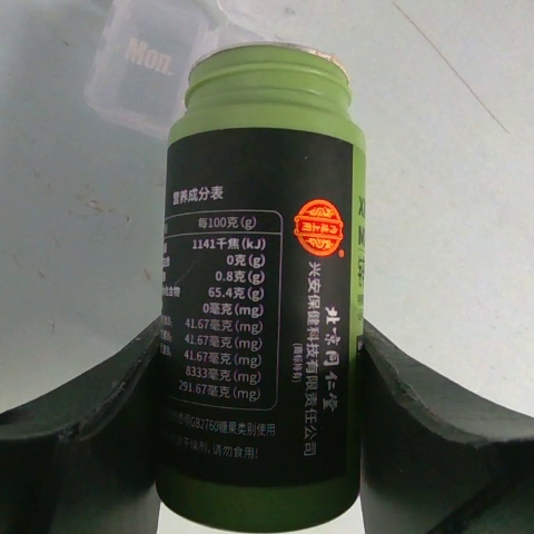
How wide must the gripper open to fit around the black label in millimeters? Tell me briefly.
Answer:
Just about 41mm.
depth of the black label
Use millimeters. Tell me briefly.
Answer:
The camera is 96mm from the black label.
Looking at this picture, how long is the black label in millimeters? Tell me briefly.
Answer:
My estimate is 72mm.
